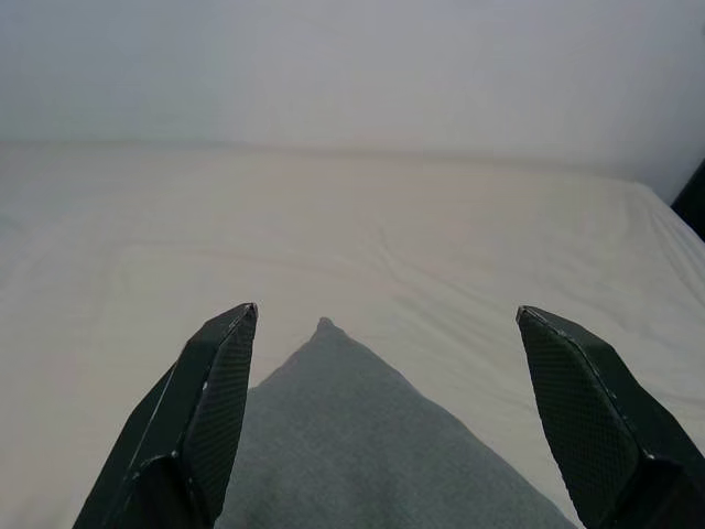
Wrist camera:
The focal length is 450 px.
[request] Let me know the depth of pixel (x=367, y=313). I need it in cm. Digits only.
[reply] 59.9
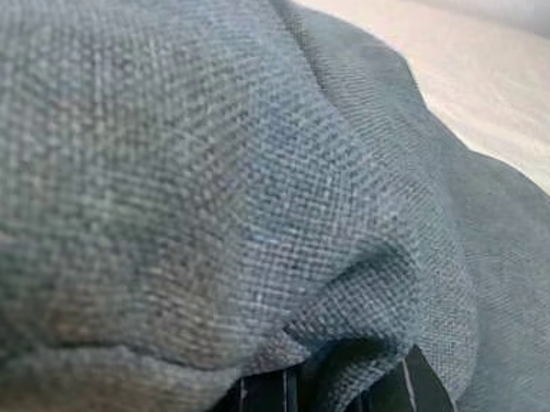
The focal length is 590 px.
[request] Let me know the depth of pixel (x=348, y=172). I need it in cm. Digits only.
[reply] 6.8
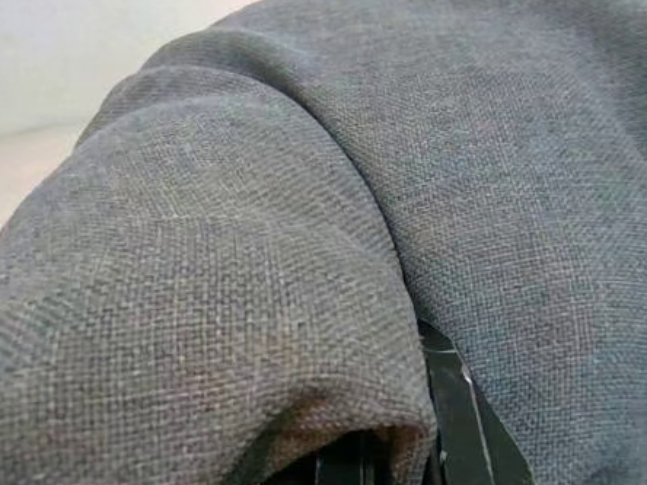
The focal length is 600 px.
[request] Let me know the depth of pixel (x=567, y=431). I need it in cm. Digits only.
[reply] 8.6
